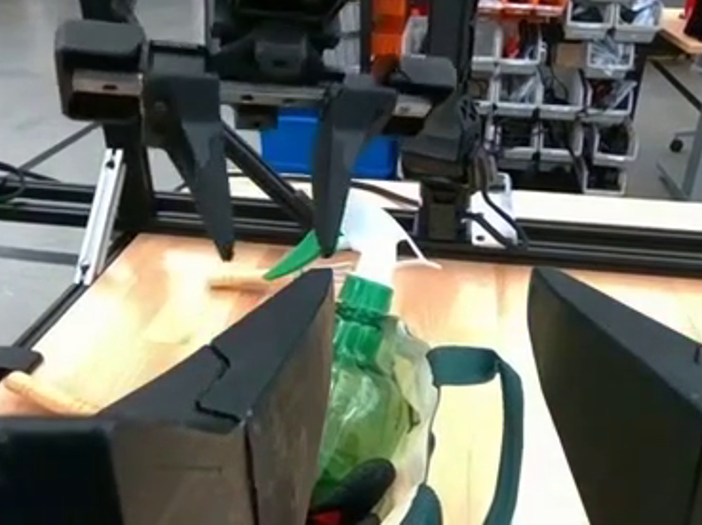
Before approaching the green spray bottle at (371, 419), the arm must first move 1 cm left and 16 cm down.
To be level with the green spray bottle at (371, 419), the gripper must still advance 15 cm.
